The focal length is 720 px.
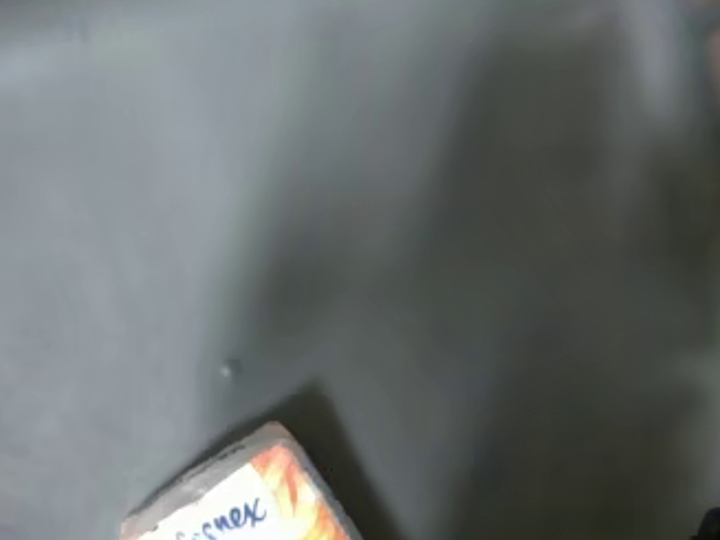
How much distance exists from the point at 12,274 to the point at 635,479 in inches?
8.04

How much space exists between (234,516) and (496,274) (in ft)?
0.358

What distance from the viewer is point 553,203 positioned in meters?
0.235

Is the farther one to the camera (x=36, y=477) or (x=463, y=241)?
(x=463, y=241)

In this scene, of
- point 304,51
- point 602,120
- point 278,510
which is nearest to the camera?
point 278,510

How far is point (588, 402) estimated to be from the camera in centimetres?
23.6

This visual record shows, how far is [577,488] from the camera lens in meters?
0.233

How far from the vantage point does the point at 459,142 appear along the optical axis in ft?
0.743

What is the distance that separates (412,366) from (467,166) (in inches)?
2.56

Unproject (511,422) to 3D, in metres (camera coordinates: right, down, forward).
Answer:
(0.048, 0.049, 0.229)

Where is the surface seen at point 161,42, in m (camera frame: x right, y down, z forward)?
(-0.056, -0.064, 0.201)

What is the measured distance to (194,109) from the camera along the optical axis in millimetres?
204

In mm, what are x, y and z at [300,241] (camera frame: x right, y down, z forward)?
(-18, -8, 212)

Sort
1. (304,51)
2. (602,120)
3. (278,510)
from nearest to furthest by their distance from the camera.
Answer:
(278,510)
(304,51)
(602,120)

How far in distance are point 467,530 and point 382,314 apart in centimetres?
7.4

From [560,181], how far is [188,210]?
0.119 metres

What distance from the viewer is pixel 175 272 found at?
0.203m

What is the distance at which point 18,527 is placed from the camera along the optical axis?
18.8cm

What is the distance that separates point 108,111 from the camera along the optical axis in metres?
0.198

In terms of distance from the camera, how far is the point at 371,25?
0.716ft

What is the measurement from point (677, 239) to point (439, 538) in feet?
0.422

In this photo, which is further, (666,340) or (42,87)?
(666,340)

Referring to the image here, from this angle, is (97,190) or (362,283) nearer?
(97,190)
